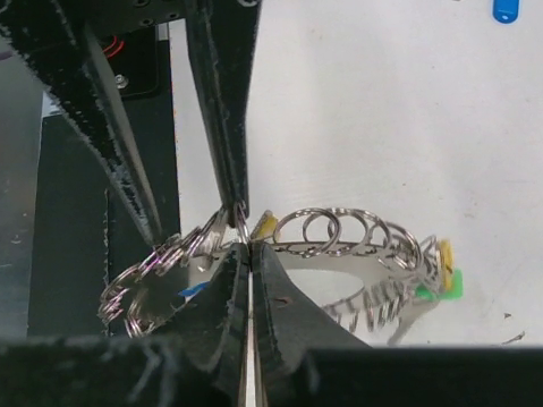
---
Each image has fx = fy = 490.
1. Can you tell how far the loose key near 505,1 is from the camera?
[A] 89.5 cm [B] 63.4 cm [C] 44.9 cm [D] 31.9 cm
[C]
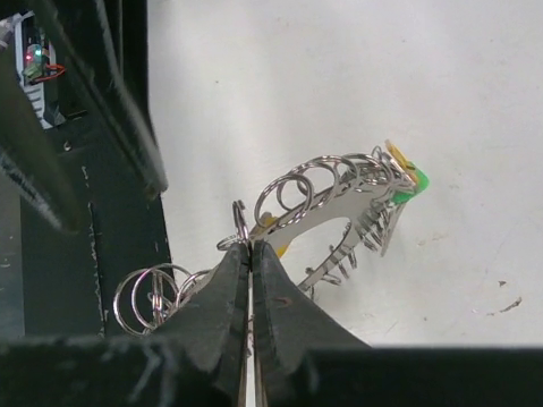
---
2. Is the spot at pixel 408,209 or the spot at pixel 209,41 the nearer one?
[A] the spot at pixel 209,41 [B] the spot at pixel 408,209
[B]
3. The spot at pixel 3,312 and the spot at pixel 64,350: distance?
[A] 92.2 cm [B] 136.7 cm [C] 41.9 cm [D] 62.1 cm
[C]
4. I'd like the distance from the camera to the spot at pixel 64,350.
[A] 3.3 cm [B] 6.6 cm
[A]
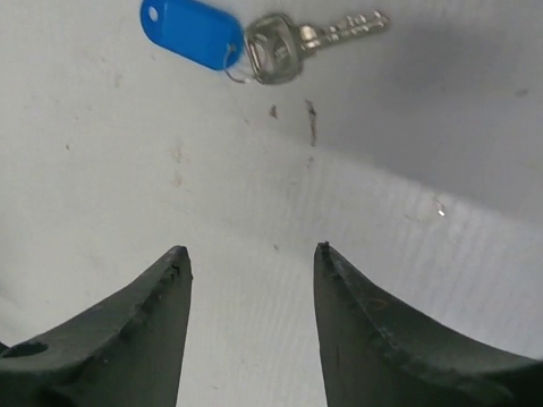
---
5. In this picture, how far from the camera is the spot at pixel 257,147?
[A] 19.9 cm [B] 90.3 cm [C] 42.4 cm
[A]
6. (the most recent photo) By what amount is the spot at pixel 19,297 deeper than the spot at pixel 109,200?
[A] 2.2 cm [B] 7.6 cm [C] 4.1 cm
[B]
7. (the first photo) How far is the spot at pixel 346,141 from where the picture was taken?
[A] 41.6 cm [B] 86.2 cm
[A]
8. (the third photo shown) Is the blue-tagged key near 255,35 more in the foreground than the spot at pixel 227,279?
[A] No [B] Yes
[B]
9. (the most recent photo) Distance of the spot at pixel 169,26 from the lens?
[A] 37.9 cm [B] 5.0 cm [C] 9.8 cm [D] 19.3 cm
[D]
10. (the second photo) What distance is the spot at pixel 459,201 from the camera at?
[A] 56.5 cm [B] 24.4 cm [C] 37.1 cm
[C]
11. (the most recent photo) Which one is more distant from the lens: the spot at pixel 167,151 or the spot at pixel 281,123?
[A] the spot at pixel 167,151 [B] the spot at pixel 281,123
[A]
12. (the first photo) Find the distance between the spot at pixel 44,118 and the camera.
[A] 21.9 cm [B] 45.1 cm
[B]
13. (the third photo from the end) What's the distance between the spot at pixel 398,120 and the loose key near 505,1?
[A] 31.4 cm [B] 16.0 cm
[B]
